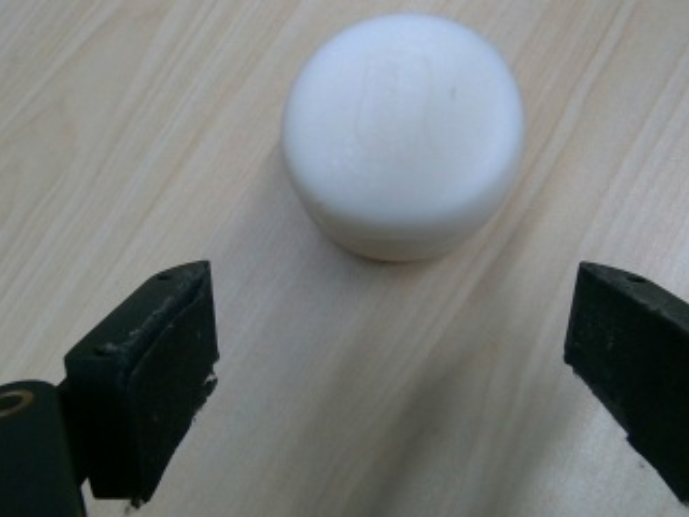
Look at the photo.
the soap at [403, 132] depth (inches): 4.5
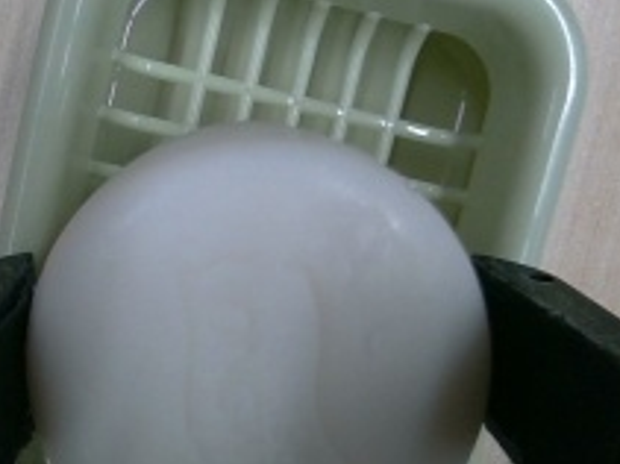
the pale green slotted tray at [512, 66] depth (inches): 4.4
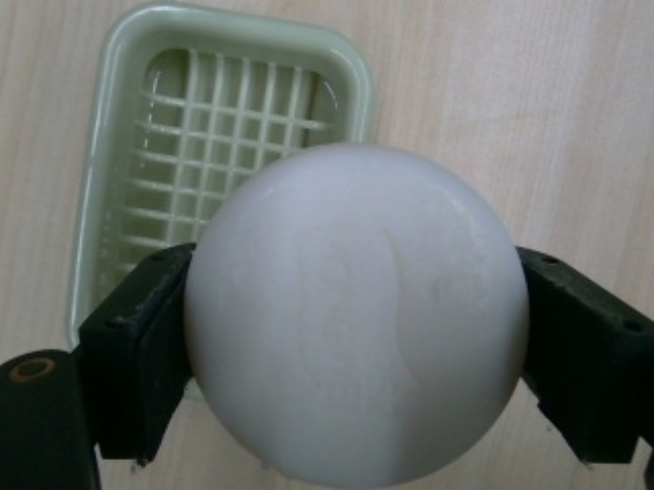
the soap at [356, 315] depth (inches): 2.9
